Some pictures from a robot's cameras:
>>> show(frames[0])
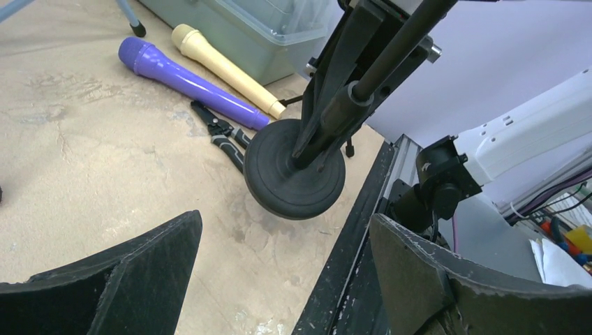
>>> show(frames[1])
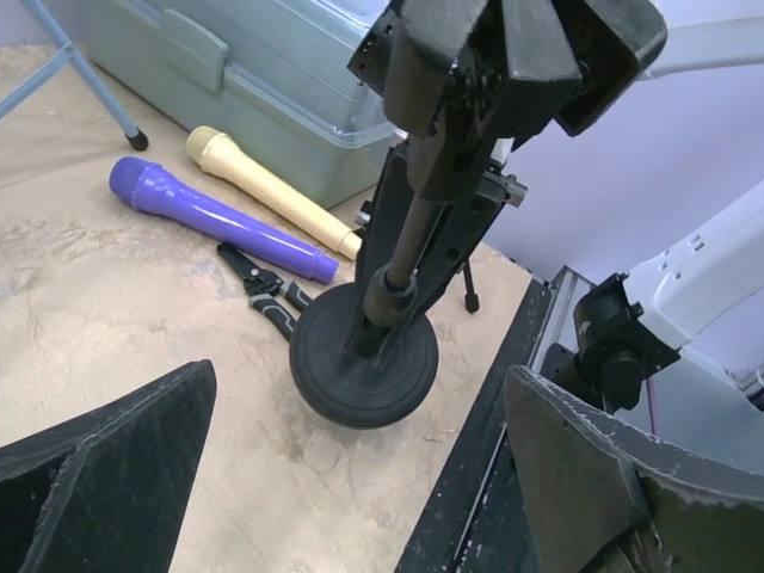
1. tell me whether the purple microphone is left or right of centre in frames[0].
left
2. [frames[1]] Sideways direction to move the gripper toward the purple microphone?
left
